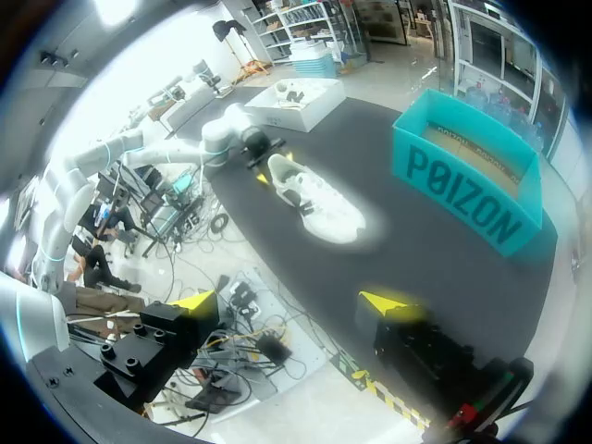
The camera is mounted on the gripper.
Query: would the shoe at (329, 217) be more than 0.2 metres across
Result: No
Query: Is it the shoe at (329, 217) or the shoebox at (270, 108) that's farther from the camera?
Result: The shoebox
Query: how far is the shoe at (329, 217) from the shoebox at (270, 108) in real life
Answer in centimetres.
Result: 54.1 centimetres
